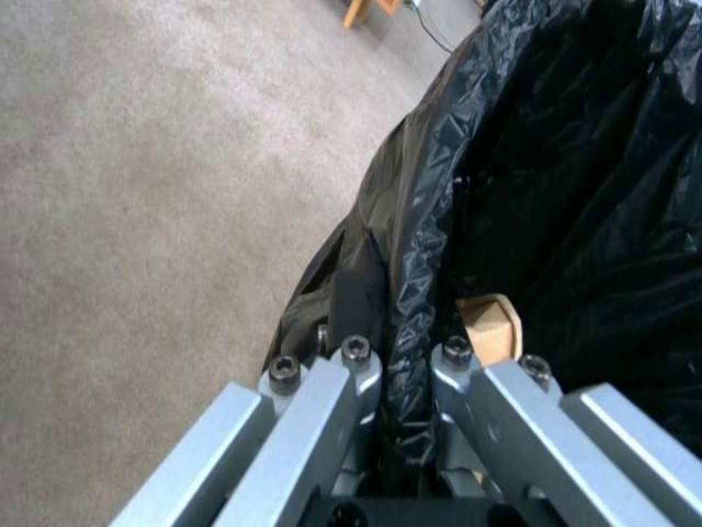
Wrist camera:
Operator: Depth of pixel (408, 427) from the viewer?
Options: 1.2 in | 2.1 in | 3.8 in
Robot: 3.8 in
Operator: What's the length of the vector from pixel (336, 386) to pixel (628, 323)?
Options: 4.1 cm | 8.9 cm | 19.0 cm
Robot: 19.0 cm
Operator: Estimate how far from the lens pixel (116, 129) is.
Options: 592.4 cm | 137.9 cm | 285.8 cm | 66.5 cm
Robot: 66.5 cm
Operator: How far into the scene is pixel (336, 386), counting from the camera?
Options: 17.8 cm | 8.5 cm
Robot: 8.5 cm
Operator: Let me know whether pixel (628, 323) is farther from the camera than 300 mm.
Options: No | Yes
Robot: No
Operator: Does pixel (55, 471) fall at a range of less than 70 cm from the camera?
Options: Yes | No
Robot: Yes
